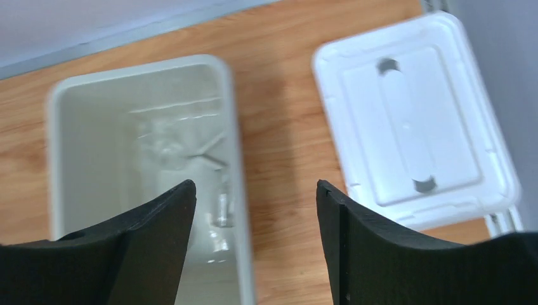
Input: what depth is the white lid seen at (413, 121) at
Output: Roughly 39.7 centimeters.
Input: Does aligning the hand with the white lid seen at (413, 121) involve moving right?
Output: Yep.
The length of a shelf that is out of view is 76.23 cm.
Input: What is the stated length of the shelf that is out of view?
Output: 76.23 cm
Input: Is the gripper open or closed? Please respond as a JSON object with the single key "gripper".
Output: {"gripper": "open"}
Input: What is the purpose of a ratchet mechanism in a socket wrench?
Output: It allows the handle to swing back without turning the fastener, so that the tool need not be repositioned after each stroke.
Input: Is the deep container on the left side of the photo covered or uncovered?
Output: The container is uncovered, with its interior visible from above.
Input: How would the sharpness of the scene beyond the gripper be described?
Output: Somewhat blurry
